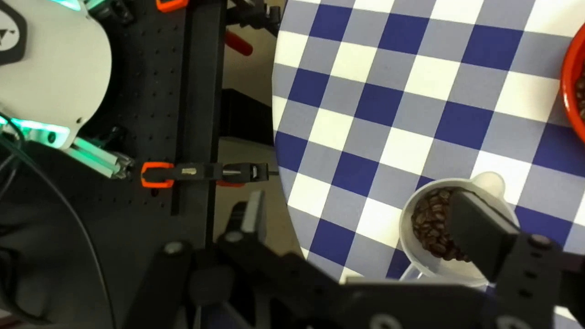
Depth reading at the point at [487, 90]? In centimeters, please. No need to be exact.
33
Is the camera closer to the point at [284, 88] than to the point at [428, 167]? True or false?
false
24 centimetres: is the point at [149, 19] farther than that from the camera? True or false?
true
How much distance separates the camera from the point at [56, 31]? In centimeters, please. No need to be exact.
34
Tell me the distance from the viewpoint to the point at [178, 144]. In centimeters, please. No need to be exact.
38
